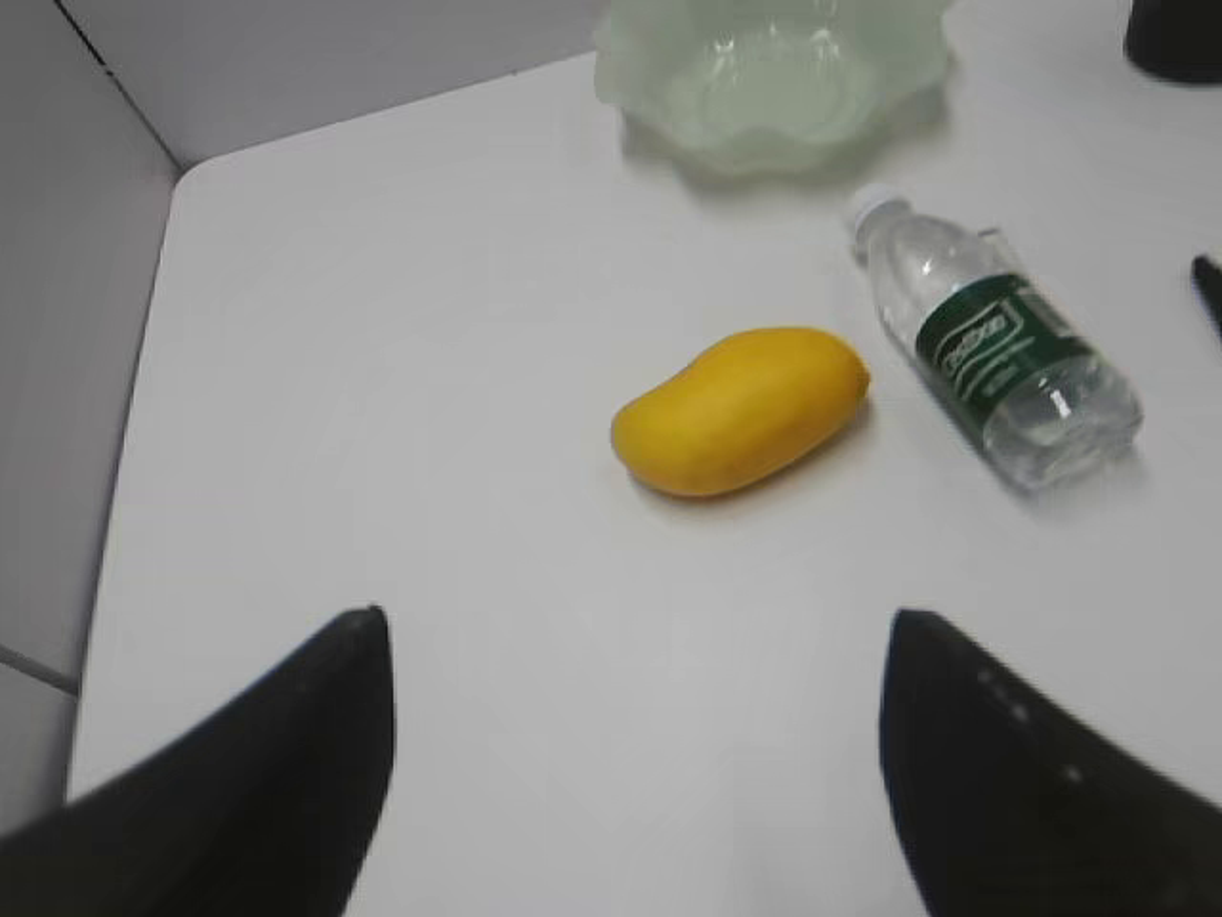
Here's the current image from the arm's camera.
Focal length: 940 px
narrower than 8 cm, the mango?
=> yes
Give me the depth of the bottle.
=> about 37.5 cm
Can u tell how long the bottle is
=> about 17.2 cm
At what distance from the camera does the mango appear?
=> about 40.6 cm
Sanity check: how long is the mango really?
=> about 10.8 cm
